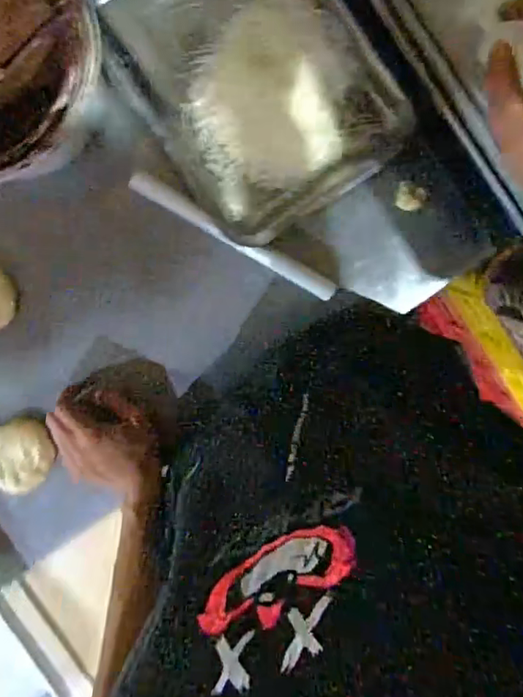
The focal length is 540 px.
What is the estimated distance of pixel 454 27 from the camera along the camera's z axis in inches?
16.93

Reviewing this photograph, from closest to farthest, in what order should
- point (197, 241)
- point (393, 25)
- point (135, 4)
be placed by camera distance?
point (393, 25), point (135, 4), point (197, 241)

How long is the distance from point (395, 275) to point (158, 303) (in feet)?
0.956

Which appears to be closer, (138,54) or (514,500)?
(514,500)

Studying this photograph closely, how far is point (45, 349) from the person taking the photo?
2.003ft

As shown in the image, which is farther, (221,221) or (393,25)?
(221,221)

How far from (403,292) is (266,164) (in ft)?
0.710

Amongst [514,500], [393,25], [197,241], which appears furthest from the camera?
[197,241]

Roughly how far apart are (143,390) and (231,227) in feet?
0.661

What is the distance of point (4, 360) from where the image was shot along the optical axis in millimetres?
601

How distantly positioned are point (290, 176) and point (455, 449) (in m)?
0.325

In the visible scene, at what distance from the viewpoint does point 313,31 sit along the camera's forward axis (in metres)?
0.534

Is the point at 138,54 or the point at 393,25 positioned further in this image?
the point at 138,54

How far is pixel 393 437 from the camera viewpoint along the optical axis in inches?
18.04

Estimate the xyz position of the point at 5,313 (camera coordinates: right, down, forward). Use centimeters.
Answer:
(-28.7, -4.1, 59.0)

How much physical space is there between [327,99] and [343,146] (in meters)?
0.055

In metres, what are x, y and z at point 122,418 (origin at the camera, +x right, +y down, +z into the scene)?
(-0.146, 0.068, 0.578)

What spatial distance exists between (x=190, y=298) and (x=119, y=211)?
0.149 m

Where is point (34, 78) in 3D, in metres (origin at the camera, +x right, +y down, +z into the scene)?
(-0.199, -0.235, 0.426)

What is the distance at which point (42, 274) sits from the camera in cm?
58.9

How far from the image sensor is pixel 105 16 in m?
0.515

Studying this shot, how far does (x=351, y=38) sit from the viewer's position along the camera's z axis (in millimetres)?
535

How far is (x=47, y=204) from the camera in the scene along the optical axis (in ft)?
1.868
